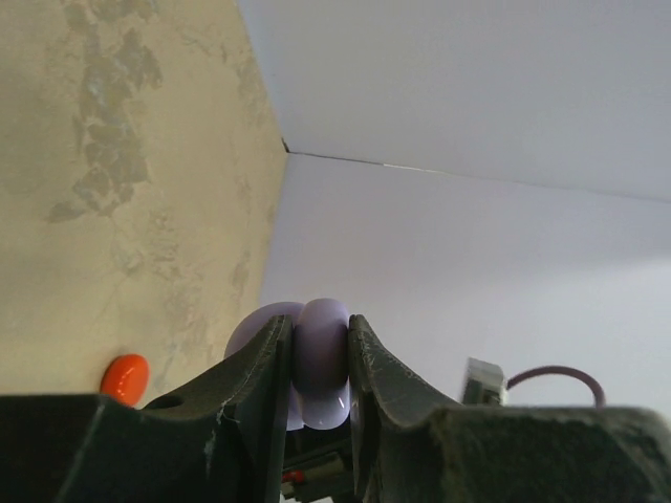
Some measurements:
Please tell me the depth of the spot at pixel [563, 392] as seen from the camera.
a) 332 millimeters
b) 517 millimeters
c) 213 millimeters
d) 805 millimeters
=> d
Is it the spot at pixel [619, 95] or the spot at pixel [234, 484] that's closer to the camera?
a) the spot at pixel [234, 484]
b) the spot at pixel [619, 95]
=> a
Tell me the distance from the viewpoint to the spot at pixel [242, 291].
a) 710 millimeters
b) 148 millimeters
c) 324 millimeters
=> a
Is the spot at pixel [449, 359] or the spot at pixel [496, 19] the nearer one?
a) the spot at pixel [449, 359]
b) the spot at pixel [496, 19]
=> b
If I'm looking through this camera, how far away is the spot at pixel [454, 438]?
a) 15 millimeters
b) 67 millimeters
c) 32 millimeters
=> c
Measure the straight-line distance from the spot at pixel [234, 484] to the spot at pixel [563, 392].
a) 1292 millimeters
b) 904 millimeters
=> b
